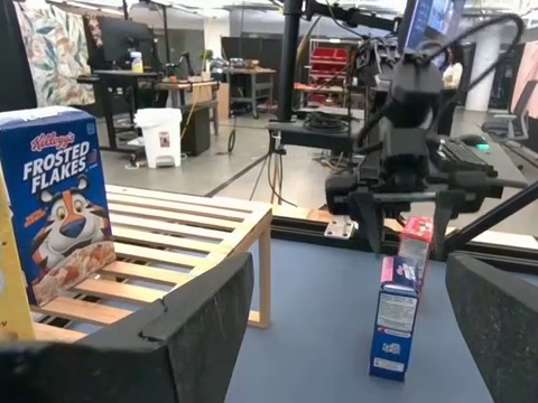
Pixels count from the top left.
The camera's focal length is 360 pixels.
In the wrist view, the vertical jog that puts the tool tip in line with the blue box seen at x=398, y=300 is 16.2 cm down.
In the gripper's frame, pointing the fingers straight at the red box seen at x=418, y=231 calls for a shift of 12.7 cm right and 15.0 cm down.
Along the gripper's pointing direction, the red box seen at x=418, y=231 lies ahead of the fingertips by 36.3 cm.
